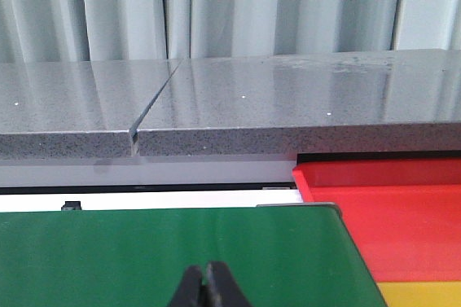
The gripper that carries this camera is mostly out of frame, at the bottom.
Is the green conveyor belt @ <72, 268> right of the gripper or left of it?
Left
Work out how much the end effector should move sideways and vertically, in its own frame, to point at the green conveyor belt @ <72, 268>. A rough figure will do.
Left by 0.10 m and down by 0.10 m
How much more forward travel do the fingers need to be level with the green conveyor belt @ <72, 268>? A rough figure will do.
0.17 m
